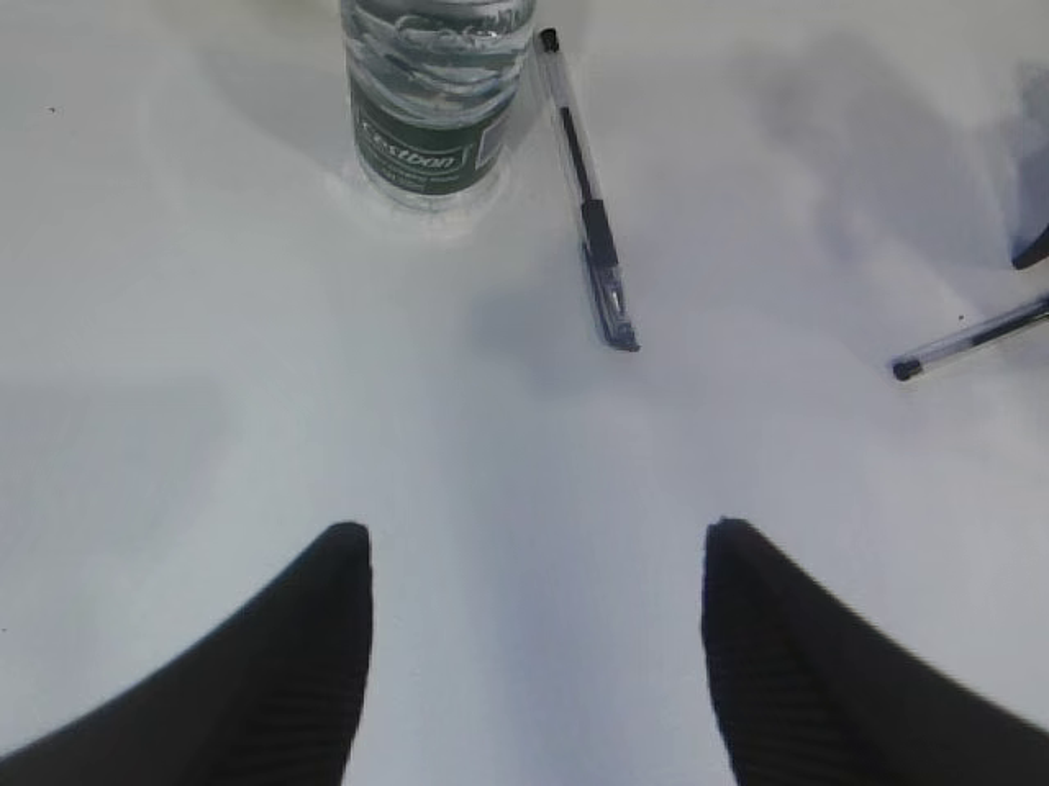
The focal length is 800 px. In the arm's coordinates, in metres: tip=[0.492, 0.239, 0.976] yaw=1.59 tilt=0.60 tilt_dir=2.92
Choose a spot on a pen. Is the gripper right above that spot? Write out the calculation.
Pen: pixel (599, 246)
Where the gripper would land: (447, 552)
Gap right in the picture ≈ 0.060 m
Gap up in the picture ≈ 0.128 m
Picture right, in the arm's axes = (cos(yaw), sin(yaw)) = (cos(1.59), sin(1.59)) = (-0.019, 1.000)
Picture up, in the arm's axes = (-sin(yaw), cos(yaw)) = (-1.000, -0.019)
Move = gap right * picture right + gap up * picture up = 0.060 * (-0.019, 1.000) + 0.128 * (-1.000, -0.019) = (-0.129, 0.058) m
New position = tip + move = (0.492, 0.239) + (-0.129, 0.058) = (0.363, 0.297) m
Distance to move = sqrt((-0.129)^2 + 0.058^2) = 0.141 m
Lined up (within 0.02 m)? 0.141 >= 0.02, so no
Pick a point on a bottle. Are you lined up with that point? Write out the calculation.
Bottle: pixel (431, 64)
Where the gripper would land: (447, 552)
Gap right in the picture ≈ -0.016 m
Gap up in the picture ≈ 0.143 m
Picture right, in the arm's axes = (cos(yaw), sin(yaw)) = (cos(1.59), sin(1.59)) = (-0.019, 1.000)
Picture up, in the arm's axes = (-sin(yaw), cos(yaw)) = (-1.000, -0.019)
Move = gap right * picture right + gap up * picture up = -0.016 * (-0.019, 1.000) + 0.143 * (-1.000, -0.019) = (-0.143, -0.019) m
New position = tip + move = (0.492, 0.239) + (-0.143, -0.019) = (0.349, 0.220) m
Distance to move = sqrt((-0.143)^2 + (-0.019)^2) = 0.144 m
Lined up (within 0.02 m)? 0.144 >= 0.02, so no
